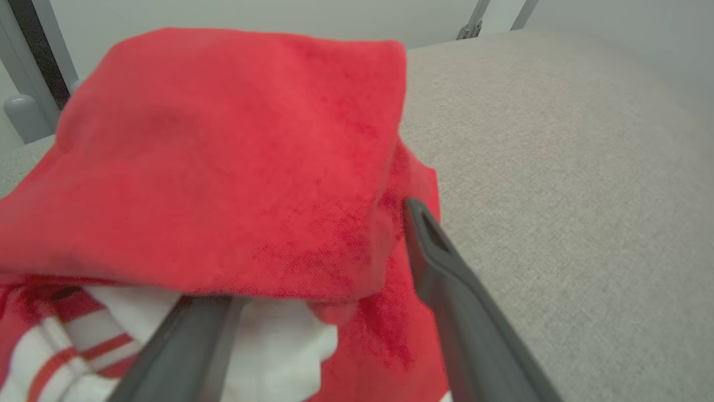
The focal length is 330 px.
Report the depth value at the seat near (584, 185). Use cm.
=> That's 29.6 cm.
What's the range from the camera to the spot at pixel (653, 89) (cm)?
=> It's roughly 51.5 cm from the lens.
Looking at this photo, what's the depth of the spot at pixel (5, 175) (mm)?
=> 215 mm, roughly.
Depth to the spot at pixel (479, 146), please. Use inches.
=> The spot at pixel (479, 146) sits about 11.9 in away.
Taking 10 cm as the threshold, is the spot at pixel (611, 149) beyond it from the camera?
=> Yes
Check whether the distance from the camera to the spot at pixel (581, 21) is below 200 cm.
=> Yes
